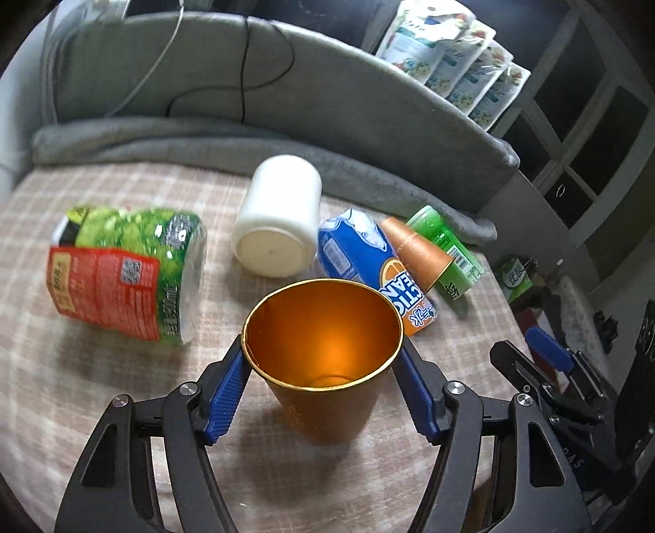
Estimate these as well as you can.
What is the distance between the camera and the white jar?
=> Its depth is about 6.9 in.
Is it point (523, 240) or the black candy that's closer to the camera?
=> I don't see any black candy in this image.
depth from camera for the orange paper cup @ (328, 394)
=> 3.3 in or so.
